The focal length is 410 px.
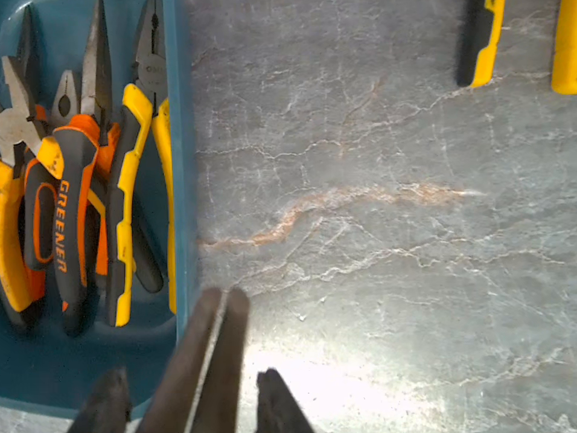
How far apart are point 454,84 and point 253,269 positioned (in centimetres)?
14.3

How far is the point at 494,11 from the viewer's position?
0.701 ft

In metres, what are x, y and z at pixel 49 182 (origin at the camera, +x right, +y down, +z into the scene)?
(-0.137, -0.017, 0.209)

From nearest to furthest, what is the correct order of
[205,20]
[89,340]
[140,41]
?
1. [140,41]
2. [205,20]
3. [89,340]

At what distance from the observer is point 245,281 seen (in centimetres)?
25.5

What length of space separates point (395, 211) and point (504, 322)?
73 mm

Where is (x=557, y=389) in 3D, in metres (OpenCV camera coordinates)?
(0.128, 0.078, 0.255)

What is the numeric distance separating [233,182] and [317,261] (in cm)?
6.4

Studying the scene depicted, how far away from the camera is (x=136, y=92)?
0.209 meters

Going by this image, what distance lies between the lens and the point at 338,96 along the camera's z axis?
23.6 centimetres

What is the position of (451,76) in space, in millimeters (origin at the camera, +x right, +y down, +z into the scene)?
(82, -69, 233)

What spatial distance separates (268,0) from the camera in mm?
230

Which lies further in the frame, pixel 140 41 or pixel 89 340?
pixel 89 340

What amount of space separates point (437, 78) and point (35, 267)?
244 mm

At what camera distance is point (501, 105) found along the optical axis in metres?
0.235

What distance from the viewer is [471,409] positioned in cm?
25.9

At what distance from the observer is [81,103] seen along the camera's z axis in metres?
0.207

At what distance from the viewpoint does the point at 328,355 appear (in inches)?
10.18

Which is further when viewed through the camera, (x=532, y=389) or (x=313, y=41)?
(x=532, y=389)

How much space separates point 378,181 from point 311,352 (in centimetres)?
10.0

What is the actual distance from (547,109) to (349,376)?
6.53 inches

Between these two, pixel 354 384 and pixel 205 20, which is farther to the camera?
pixel 354 384

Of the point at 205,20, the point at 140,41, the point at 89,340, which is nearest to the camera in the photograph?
the point at 140,41
